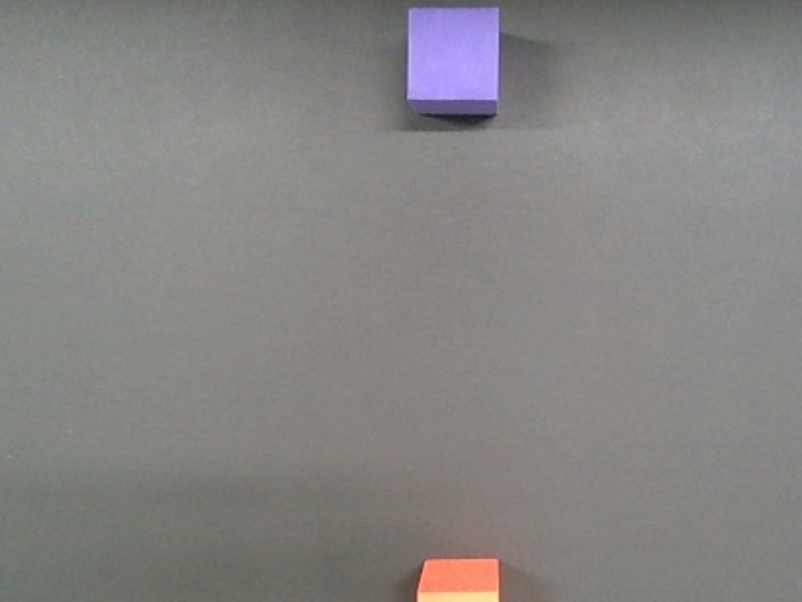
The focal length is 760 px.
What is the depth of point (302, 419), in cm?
61.6
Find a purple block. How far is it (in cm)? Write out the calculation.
Position in the image: (450, 61)
Endpoints: (409, 61), (497, 61)
Size in pixels = 497 − 409 = 88 px
Physical size ≈ 6.1 cm
Distance from the camera = focal length × physical size ÷ size in pixels = 760 × 6.1 ÷ 88 = 52.7 cm
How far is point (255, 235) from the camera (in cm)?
59.4
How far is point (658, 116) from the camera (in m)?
0.565
